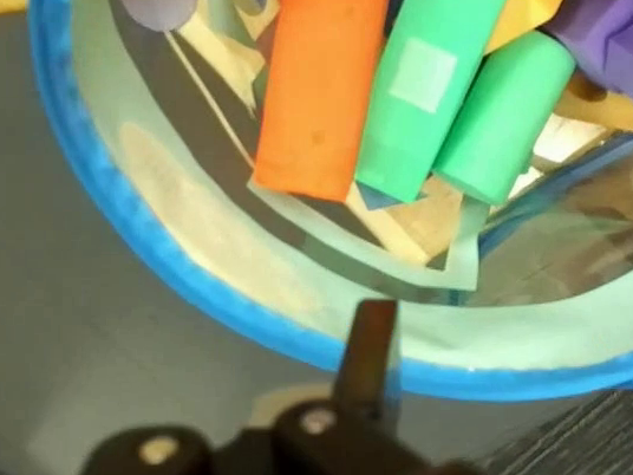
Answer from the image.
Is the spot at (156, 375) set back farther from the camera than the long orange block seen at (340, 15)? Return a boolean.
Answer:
True
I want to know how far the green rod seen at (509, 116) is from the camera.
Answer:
Approx. 368 mm.
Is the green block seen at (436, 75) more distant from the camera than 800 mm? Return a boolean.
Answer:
False
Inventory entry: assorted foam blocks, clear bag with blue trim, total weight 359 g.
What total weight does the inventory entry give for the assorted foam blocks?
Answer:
The inventory entry gives a total weight of 359 g.
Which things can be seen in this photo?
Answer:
There are orange, green, yellow and purple blocks in a clear container with a blue rim, and part of a dark gripper in front.
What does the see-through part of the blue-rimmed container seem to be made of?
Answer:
It seems to be made of clear, flexible plastic.
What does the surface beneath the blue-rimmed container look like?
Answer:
It is a smooth, dark grey surface.
